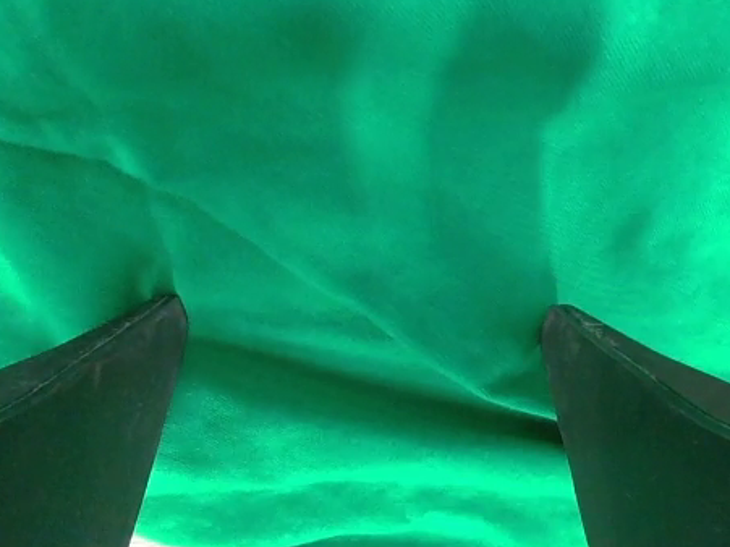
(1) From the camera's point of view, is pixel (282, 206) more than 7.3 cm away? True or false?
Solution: True
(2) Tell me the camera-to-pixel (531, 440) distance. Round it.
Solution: 17 cm
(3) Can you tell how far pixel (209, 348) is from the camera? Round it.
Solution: 15 cm
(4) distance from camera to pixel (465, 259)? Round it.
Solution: 14 cm
